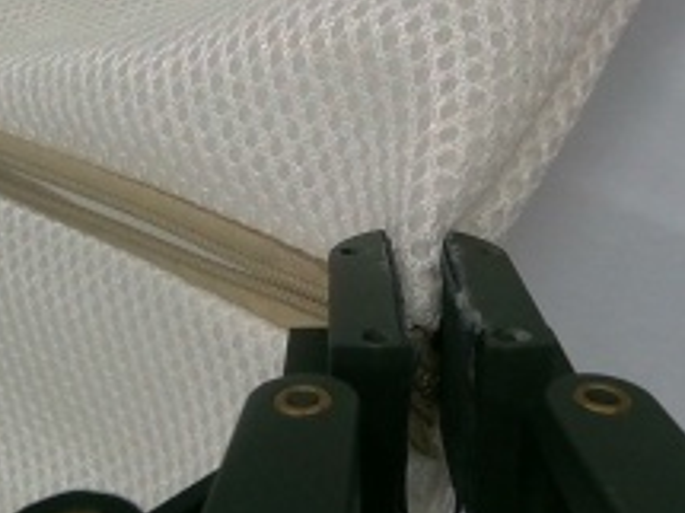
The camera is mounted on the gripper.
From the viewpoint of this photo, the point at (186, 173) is 13.8 cm away.
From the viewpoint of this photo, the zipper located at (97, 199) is 14.8 cm away.
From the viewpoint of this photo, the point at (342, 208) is 12.3 cm away.
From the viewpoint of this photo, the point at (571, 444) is 6.3 cm away.
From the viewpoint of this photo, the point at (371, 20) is 11.6 cm away.
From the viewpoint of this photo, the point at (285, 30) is 12.5 cm away.
